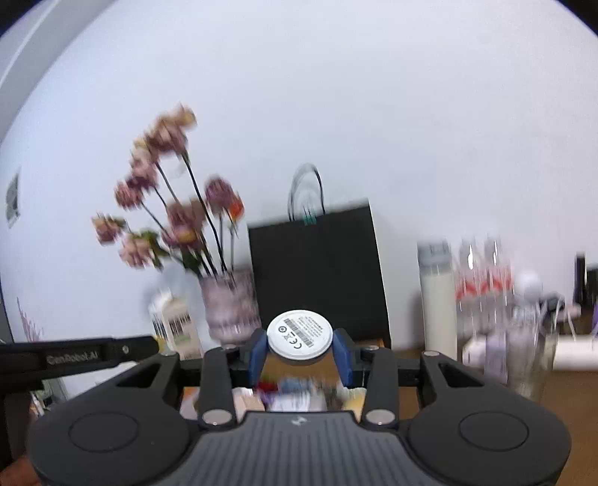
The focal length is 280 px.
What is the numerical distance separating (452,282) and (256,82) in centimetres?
63.1

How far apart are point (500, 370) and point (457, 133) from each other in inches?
19.14

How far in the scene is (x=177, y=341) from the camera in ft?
1.66

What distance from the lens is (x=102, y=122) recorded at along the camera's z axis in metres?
0.72

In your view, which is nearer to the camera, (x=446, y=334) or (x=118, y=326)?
(x=446, y=334)

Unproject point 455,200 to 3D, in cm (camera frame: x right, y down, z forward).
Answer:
(33.0, -14.4, 52.0)

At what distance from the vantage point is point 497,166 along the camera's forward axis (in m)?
0.48

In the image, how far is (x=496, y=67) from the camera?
42.1cm

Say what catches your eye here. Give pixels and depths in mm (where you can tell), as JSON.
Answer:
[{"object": "box", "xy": [367, 344]}, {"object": "round white disc", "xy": [300, 336], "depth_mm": 138}, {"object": "wooden table", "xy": [575, 410]}, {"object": "glass", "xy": [530, 359]}]

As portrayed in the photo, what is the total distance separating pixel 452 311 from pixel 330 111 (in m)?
0.49

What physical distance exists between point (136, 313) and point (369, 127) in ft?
2.82

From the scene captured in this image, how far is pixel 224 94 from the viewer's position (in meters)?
0.60

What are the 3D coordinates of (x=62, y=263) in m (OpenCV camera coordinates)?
(-1.034, -0.020, 0.869)

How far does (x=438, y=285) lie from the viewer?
0.42 metres

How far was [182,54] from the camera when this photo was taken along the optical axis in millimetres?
612

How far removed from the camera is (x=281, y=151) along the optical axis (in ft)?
1.94

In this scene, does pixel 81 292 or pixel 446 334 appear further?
pixel 81 292

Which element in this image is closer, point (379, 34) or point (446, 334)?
point (446, 334)
